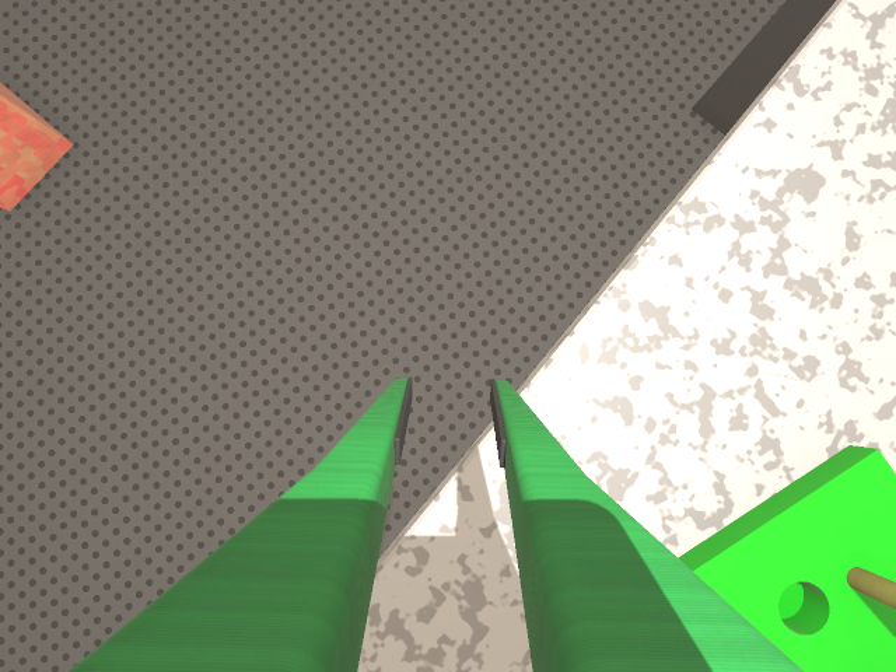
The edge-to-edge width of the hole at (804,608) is 2.4 cm.
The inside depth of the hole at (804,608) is 1.9 cm.
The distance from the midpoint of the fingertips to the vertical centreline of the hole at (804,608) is 19.7 cm.
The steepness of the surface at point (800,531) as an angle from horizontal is 0°.
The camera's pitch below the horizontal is 84°.
